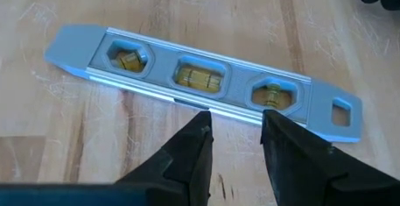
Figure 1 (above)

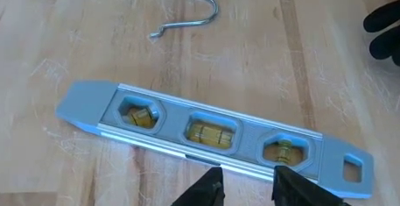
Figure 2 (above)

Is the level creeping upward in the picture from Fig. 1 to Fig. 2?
no
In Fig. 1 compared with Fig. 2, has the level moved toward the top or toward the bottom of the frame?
toward the top
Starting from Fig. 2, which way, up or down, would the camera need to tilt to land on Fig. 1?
down
